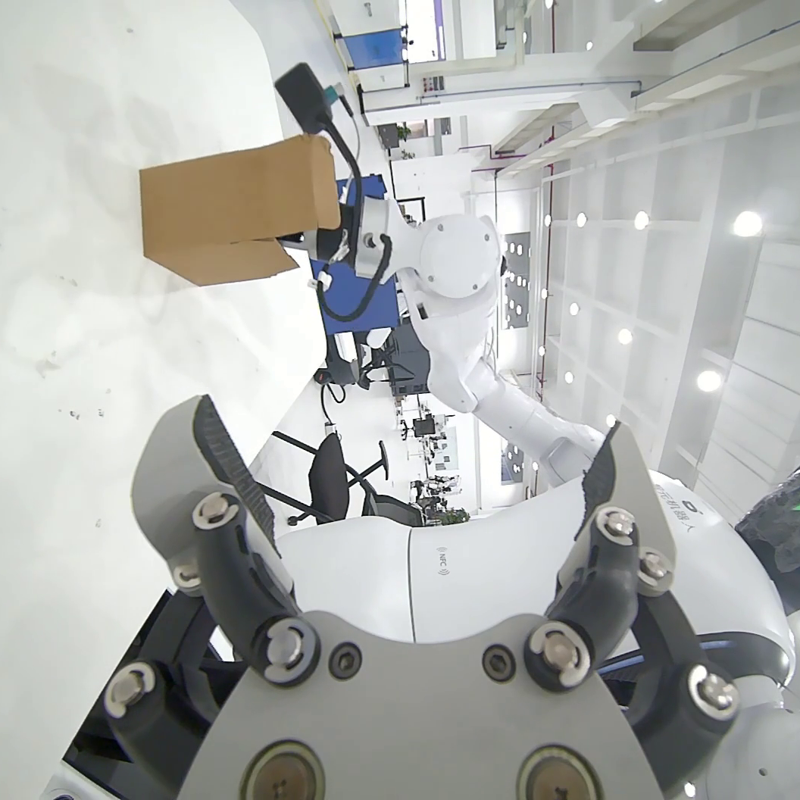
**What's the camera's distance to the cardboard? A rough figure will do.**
0.30m

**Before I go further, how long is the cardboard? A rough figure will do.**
0.17m

